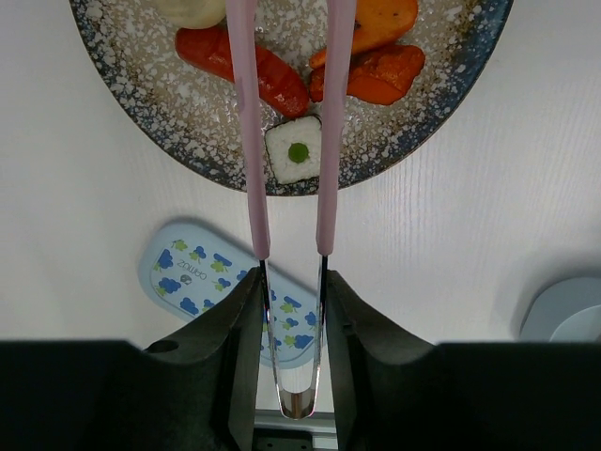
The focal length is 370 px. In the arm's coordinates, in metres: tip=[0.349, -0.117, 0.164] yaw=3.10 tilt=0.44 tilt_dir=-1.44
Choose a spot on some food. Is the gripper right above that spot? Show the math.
Food: at (293, 143)
Where the gripper would land: (314, 179)
Offset right in the picture ≈ -0.014 m
Offset up in the picture ≈ 0.028 m
Picture right, in the arm's axes = (cos(yaw), sin(yaw)) = (cos(3.10), sin(3.10)) = (-0.999, 0.042)
Picture up, in the arm's axes = (-sin(yaw), cos(yaw)) = (-0.042, -0.999)
Move = offset right × picture right + offset up × picture up = -0.014 × (-0.999, 0.042) + 0.028 × (-0.042, -0.999) = (0.013, -0.029) m
New position = tip + move = (0.349, -0.117) + (0.013, -0.029) = (0.362, -0.146) m
Distance to move = √(0.013² + (-0.029)²) = 0.032 m
Lined up (within 0.02 m)? 0.032 ≥ 0.02, so no
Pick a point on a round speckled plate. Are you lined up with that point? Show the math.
Round speckled plate: at (180, 105)
Where the gripper would land: (314, 179)
Offset right in the picture ≈ -0.099 m
Offset up in the picture ≈ 0.049 m
Picture right, in the arm's axes = (cos(yaw), sin(yaw)) = (cos(3.10), sin(3.10)) = (-0.999, 0.042)
Picture up, in the arm's axes = (-sin(yaw), cos(yaw)) = (-0.042, -0.999)
Move = offset right × picture right + offset up × picture up = -0.099 × (-0.999, 0.042) + 0.049 × (-0.042, -0.999) = (0.097, -0.053) m
New position = tip + move = (0.349, -0.117) + (0.097, -0.053) = (0.446, -0.170) m
Distance to move = √(0.097² + (-0.053)²) = 0.111 m
Lined up (within 0.02 m)? 0.111 ≥ 0.02, so no
